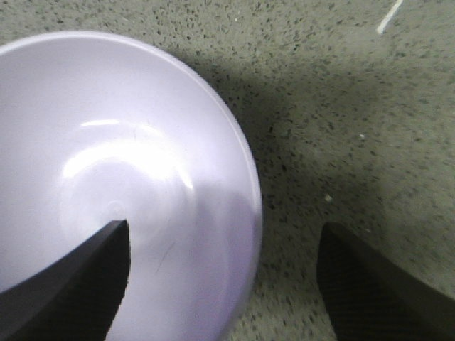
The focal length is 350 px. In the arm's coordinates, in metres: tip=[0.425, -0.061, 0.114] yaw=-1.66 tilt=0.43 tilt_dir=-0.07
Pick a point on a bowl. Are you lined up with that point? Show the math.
Bowl: pixel (116, 134)
Going straight down, the gripper lands at: (227, 235)
Offset right in the picture ~ -0.055 m
Offset up in the picture ~ 0.044 m
Picture right, in the arm's axes = (cos(yaw), sin(yaw)) = (cos(-1.66), sin(-1.66)) = (-0.089, -0.996)
Picture up, in the arm's axes = (-sin(yaw), cos(yaw)) = (0.996, -0.089)
Move = offset right * picture right + offset up * picture up = -0.055 * (-0.089, -0.996) + 0.044 * (0.996, -0.089) = (0.049, 0.051) m
New position = tip + move = (0.425, -0.061) + (0.049, 0.051) = (0.474, -0.010) m
Length of the move = sqrt(0.049**2 + 0.051**2) = 0.071 m
Lined up (within 0.02 m)? 0.071 >= 0.02, so no
